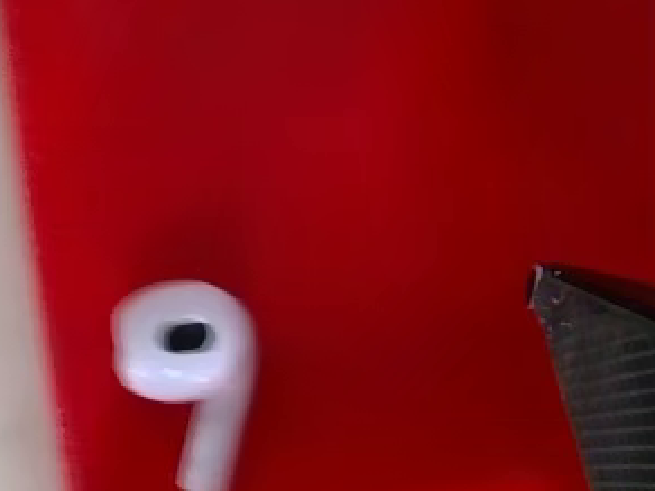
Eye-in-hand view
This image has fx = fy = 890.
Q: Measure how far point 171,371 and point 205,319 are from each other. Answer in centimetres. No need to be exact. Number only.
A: 1
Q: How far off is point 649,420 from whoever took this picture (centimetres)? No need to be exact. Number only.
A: 9
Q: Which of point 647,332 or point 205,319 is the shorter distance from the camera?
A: point 647,332
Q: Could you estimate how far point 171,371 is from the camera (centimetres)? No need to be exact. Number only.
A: 14
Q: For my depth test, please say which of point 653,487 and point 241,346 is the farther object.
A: point 241,346
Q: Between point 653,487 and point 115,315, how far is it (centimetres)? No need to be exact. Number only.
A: 10
